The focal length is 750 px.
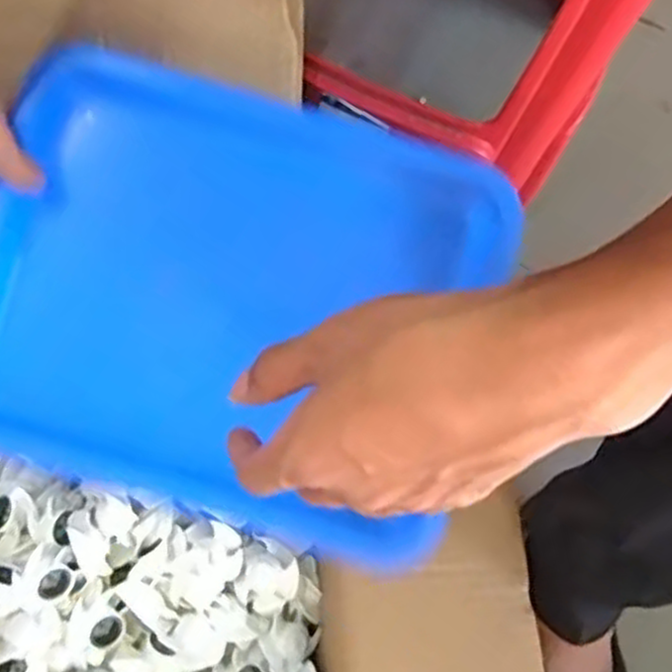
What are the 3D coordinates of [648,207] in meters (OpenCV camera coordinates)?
(0.356, -0.149, 0.893)

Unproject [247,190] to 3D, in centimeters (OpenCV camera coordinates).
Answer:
(-6.5, -10.7, 54.2)

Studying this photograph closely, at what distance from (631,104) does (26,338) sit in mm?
708

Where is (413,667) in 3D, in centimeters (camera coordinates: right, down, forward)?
(4.6, 20.5, 48.5)

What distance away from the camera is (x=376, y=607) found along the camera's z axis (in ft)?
1.60

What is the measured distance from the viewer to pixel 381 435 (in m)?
0.23

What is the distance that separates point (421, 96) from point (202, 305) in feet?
1.22

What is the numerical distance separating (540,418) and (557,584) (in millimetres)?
352

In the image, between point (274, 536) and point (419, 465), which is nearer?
point (419, 465)

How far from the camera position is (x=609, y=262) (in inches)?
7.99

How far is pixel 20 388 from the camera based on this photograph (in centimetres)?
47.4

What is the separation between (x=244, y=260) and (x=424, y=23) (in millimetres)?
411

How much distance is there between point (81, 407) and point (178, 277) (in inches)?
4.44

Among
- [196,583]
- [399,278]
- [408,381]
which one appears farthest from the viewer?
[399,278]

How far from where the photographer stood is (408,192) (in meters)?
0.53

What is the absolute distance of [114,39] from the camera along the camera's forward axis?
20.53 inches

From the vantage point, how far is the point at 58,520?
0.50 metres

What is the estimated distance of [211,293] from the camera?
533 millimetres

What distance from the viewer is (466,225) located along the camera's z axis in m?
0.51

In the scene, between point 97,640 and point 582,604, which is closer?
point 97,640

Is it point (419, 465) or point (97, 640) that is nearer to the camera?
point (419, 465)

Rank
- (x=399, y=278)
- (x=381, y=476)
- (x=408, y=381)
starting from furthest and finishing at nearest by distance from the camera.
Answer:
(x=399, y=278) → (x=381, y=476) → (x=408, y=381)

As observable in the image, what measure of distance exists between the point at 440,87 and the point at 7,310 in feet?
1.62
